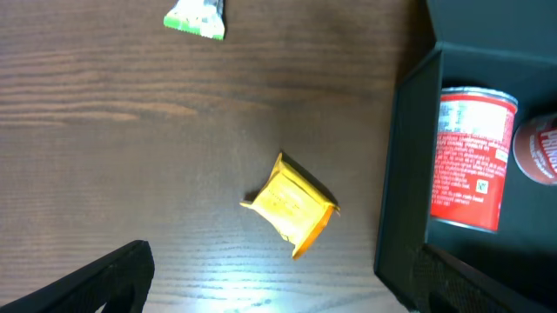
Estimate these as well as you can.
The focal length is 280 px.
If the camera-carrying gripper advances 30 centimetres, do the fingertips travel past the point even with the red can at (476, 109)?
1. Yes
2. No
1

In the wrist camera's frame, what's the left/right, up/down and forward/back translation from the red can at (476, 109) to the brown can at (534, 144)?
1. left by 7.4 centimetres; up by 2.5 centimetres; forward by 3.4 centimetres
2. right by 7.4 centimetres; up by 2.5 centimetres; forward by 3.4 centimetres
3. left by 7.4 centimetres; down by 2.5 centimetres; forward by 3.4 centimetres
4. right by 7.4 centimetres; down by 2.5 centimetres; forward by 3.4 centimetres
4

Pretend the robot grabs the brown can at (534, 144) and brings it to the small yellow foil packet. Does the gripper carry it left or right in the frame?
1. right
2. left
2

